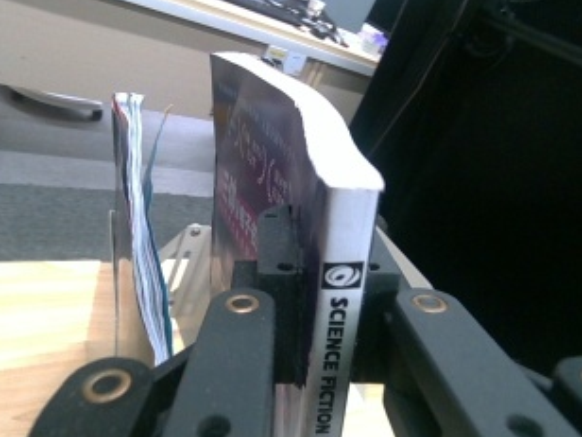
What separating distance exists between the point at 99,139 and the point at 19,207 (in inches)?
23.28

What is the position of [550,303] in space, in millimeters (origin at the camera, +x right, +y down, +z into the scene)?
(756, 249, 1237)

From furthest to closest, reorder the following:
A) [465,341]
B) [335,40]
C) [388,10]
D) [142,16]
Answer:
[388,10] → [335,40] → [142,16] → [465,341]

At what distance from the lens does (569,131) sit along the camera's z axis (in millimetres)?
1214

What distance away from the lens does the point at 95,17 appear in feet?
4.018

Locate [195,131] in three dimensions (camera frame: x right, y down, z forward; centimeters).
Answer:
(-53.4, -48.4, 225.5)

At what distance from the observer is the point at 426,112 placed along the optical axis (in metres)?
1.558

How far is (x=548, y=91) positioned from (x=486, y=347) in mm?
1467

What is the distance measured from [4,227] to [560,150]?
170.2 centimetres

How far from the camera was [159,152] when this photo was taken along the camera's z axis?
1.947 meters

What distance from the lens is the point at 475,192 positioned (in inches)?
57.79

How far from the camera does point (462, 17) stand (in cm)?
134.0

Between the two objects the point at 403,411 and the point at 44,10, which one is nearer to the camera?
the point at 403,411

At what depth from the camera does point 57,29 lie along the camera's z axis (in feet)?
3.952

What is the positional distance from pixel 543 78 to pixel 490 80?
17.8 cm

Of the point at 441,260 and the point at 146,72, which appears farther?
the point at 441,260

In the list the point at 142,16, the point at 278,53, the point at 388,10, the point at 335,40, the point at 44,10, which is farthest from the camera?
the point at 388,10

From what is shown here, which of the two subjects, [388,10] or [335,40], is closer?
[335,40]

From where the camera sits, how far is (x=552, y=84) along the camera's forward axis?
4.112ft

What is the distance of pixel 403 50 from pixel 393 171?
46.5 centimetres

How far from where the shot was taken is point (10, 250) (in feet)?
3.869

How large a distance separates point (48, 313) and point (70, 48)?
3.778 feet

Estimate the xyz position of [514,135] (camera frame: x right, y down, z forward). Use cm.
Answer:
(71.8, -26.8, 135.5)
